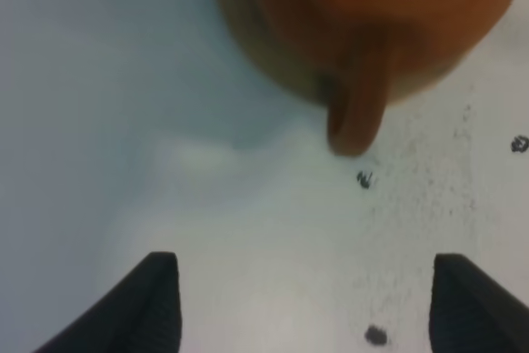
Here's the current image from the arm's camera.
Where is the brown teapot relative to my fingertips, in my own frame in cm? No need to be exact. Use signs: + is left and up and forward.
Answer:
-2, 5, 5
